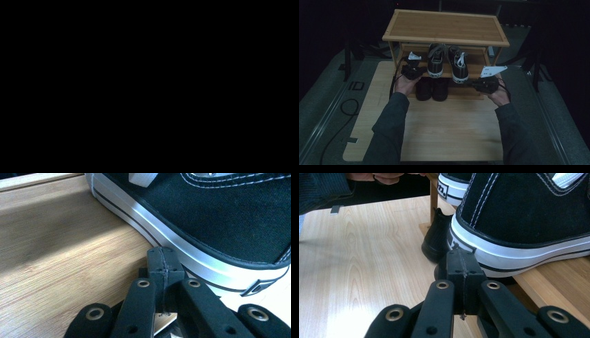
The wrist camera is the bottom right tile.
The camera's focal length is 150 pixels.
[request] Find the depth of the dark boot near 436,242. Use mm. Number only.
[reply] 329
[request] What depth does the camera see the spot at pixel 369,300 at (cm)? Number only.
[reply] 29.8
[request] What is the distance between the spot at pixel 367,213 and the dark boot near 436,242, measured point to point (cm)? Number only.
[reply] 30.8
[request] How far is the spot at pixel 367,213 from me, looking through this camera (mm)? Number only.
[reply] 491
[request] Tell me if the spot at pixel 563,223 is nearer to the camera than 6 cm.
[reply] no
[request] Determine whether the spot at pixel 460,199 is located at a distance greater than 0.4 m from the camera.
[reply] no
